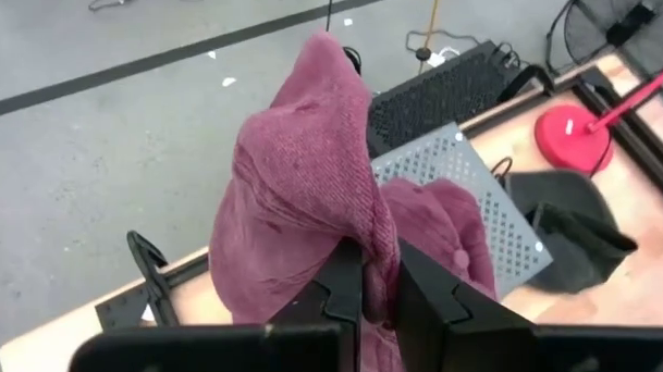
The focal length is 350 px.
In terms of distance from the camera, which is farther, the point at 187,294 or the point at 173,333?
the point at 187,294

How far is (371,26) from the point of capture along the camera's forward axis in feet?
6.248

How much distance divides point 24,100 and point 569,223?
74.98 inches

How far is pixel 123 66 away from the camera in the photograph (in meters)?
1.571

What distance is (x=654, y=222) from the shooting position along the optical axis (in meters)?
0.633

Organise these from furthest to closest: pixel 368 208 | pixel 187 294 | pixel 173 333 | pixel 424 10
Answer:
pixel 424 10
pixel 187 294
pixel 368 208
pixel 173 333

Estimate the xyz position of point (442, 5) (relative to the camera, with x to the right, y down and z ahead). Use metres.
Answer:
(0.666, -1.081, 2.090)

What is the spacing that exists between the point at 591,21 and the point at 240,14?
1823mm

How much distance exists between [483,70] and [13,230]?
1.702m

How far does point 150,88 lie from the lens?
5.076 feet

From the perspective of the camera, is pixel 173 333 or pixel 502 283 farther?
pixel 502 283

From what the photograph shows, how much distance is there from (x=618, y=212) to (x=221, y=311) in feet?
2.306

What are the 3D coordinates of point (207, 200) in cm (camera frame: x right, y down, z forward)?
(-48.7, 5.8, 139.6)

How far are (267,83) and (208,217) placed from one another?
67.7 cm

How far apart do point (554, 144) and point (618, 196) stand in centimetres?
15.9

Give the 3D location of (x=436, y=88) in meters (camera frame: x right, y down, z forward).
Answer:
(0.312, -0.291, 1.045)

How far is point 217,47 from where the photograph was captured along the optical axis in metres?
1.677

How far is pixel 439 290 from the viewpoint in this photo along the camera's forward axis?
0.070 m

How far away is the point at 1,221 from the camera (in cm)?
127.2

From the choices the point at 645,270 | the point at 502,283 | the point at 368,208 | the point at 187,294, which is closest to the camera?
the point at 368,208

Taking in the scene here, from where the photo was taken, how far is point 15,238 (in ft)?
4.121

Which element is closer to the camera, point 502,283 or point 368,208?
point 368,208

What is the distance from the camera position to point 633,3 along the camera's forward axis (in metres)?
1.615
